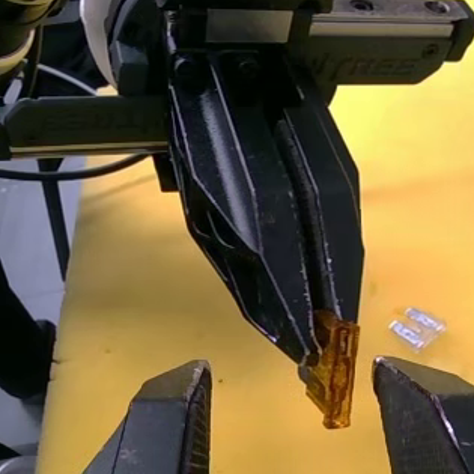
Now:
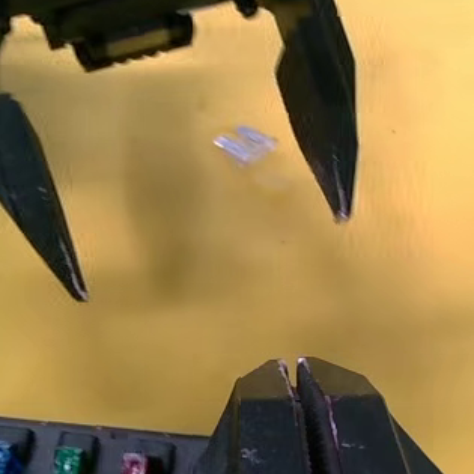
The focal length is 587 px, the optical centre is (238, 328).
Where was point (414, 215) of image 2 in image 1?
out of view
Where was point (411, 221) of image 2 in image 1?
out of view
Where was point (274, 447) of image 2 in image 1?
on the gripper
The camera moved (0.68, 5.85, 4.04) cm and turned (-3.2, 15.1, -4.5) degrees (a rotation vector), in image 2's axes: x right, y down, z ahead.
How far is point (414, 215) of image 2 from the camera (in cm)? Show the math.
Same point in image 1: out of view, so can't triangulate
Depth by eye ≈ 20.2 cm
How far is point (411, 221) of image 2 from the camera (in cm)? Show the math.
Same point in image 1: out of view, so can't triangulate
Depth by eye ≈ 20.1 cm
